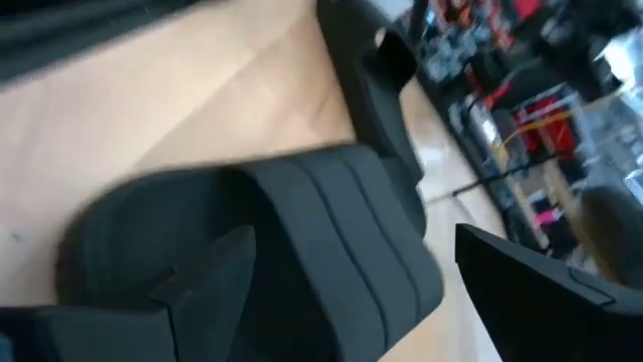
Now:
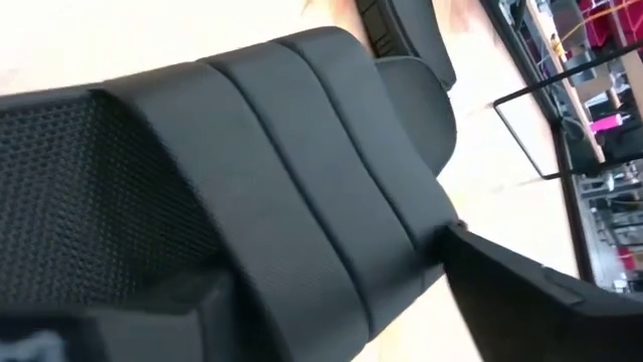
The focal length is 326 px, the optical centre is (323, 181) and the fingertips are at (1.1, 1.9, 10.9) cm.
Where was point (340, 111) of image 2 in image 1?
[365, 193]
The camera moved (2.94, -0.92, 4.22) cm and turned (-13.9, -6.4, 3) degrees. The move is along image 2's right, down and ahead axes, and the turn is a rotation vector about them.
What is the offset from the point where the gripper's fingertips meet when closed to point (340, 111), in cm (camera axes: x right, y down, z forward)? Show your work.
Same point in image 1: (365, 193)
Lens distortion: small
Corrected for the turn = (365, 193) rotated by (13.9, 6.4, -3) degrees = (403, 109)
Shift in x = 403 − 340 = 63 px
Pixels from centre = 403 − 323 = 80 px
Depth = (focal length × move right − pixels from centre × move ahead) ÷ shift = (326 × 2.94 − 80 × 4.22) ÷ 63 = (958.44 − 337.6) ÷ 63 = 620.84 ÷ 63 = 9.9 cm
Right of the camera = (x − centre x) × depth ÷ focal length = (340 − 323) × 9.9 ÷ 326 = 0.5 cm
Down from the camera = (y − centre y) × depth ÷ focal length = (111 − 181) × 9.9 ÷ 326 = -2.1 cm
Offset = (right, down, depth) − fingertips = (0.5, -2.1, 9.9) − (1.1, 1.9, 10.9) = (-0.6, -4.0, -1.0) cm
Would the fingertips close on that exact spot? no
